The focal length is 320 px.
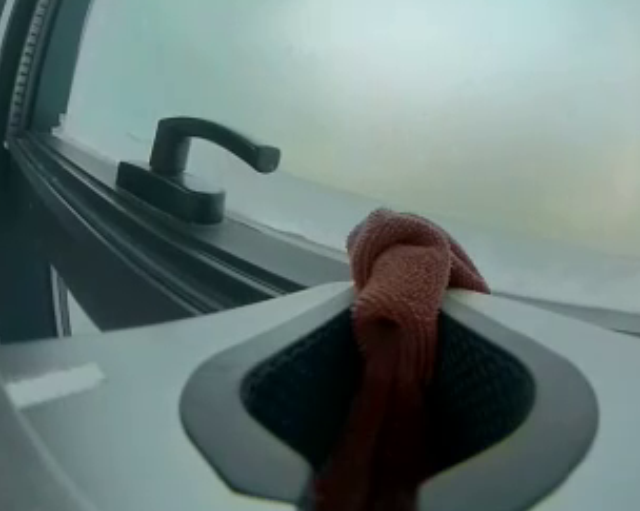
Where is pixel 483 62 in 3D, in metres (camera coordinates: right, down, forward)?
(0.082, -0.095, 0.126)

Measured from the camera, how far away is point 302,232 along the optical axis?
207 mm

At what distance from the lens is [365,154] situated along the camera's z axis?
17.3 centimetres

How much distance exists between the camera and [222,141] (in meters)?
0.170

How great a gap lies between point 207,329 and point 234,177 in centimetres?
16.5

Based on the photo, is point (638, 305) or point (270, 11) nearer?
point (638, 305)

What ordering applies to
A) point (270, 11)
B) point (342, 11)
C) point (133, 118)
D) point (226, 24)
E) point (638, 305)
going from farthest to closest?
point (133, 118), point (226, 24), point (270, 11), point (342, 11), point (638, 305)

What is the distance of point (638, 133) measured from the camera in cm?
9.7

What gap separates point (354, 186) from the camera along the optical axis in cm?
18.1

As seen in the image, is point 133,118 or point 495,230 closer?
point 495,230

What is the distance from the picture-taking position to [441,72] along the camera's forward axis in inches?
5.49

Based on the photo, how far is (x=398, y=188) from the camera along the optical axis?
16.8 centimetres

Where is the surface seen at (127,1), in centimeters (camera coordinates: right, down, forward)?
(-27.0, -28.8, 30.6)

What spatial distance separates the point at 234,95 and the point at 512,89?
0.628ft

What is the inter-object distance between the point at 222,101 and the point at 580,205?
247 millimetres

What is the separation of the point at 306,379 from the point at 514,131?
13.9 centimetres

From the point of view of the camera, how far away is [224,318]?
9.1cm

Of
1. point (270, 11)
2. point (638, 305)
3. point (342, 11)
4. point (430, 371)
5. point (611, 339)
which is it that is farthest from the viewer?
point (270, 11)

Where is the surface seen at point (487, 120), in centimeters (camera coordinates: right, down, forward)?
(8.3, -6.4, 13.4)

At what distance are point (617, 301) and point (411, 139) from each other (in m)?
0.138

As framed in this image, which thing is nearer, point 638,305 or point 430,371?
point 430,371

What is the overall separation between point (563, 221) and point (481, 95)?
0.078 meters

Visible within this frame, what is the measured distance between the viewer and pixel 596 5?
85 millimetres
